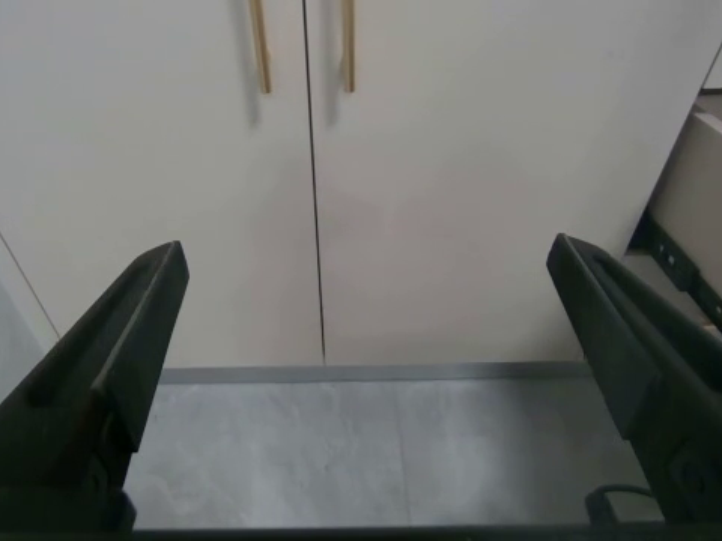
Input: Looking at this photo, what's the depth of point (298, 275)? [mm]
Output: 686
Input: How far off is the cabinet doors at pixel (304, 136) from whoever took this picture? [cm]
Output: 55
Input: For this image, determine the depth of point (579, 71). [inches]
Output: 21
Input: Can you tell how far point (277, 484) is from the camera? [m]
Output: 0.78
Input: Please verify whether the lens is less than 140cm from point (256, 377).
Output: Yes.
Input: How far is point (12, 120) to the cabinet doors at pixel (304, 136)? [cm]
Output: 32
